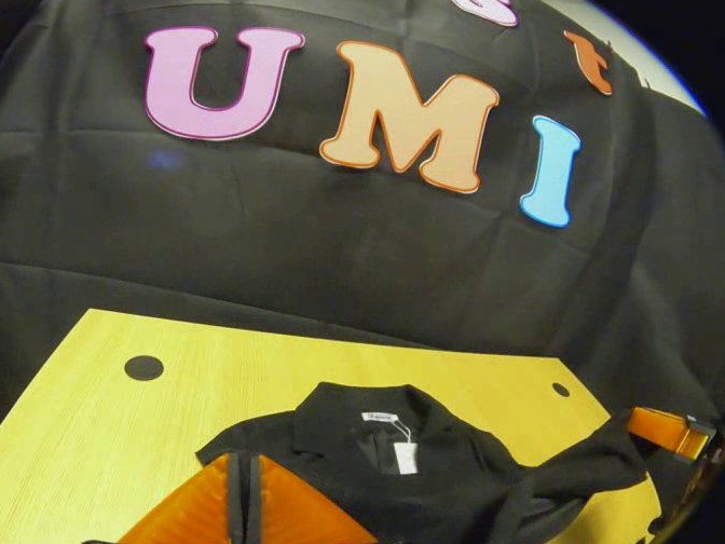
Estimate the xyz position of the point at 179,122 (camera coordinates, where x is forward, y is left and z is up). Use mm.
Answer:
(496, 296, 319)

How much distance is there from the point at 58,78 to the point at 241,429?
0.814 meters

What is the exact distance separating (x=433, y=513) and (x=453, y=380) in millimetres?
327

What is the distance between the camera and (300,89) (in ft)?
1.695

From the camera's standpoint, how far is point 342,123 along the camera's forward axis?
549 mm

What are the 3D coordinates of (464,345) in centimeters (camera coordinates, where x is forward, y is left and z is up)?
(79.5, -25.8, -19.0)

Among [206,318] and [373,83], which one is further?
[206,318]

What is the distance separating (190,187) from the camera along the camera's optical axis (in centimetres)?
53.3

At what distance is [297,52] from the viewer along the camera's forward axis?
491 mm

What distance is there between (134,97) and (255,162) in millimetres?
285

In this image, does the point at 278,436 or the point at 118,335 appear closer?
the point at 278,436

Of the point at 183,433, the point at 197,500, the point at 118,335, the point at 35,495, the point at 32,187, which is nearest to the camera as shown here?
the point at 197,500

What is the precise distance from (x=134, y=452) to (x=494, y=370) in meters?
0.627

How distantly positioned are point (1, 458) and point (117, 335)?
0.267 metres

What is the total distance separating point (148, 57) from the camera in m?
0.437

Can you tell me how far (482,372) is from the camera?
1.976 ft

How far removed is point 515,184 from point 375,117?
0.321m

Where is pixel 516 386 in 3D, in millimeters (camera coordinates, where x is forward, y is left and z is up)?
(587, -318, -230)

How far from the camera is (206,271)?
58.9 cm

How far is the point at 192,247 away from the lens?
567mm

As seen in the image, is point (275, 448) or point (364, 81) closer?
point (275, 448)

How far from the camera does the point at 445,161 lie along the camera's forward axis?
0.606 m

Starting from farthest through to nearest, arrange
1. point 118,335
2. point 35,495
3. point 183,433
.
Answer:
1. point 118,335
2. point 183,433
3. point 35,495
